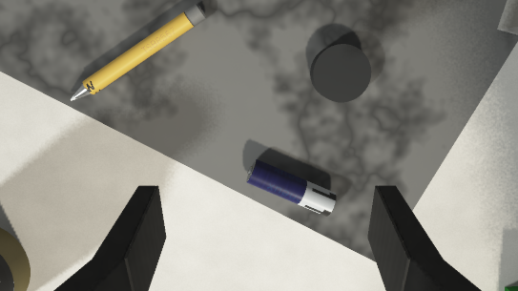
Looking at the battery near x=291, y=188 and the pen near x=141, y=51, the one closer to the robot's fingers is the battery.
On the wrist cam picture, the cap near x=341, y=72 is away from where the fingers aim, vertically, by 0.011 meters up.
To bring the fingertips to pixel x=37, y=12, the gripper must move 0.124 meters to the left, 0.039 meters up and 0.113 meters forward.
